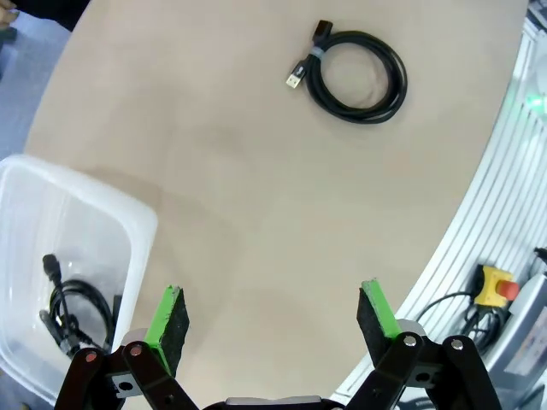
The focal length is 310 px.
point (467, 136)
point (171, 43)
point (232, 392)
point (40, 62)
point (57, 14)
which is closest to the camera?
point (171, 43)

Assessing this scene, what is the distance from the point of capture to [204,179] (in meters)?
0.37

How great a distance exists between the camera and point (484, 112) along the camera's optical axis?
35.9 centimetres

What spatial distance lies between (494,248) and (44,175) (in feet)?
2.59

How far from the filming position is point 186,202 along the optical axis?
373mm

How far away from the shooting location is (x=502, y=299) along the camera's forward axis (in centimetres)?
50.6

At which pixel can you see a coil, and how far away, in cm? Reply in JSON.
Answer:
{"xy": [355, 64], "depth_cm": 34.6}

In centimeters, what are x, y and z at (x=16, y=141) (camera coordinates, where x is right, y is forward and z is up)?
(-132.6, 118.3, 36.1)

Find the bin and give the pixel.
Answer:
(86, 206)

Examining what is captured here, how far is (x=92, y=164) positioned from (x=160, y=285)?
187 millimetres

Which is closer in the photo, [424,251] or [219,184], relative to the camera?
[219,184]

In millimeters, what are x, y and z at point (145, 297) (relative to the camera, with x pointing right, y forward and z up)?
(-176, 395, -120)

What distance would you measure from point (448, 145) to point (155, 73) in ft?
1.29

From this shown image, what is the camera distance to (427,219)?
0.39 m

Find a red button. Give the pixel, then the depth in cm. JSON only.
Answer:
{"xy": [510, 290], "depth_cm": 46.9}

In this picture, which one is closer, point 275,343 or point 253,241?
point 253,241

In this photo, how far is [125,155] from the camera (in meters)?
0.36

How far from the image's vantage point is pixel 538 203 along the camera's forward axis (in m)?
0.55

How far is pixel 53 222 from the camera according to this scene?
35.7 centimetres

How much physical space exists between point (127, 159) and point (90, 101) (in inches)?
3.94
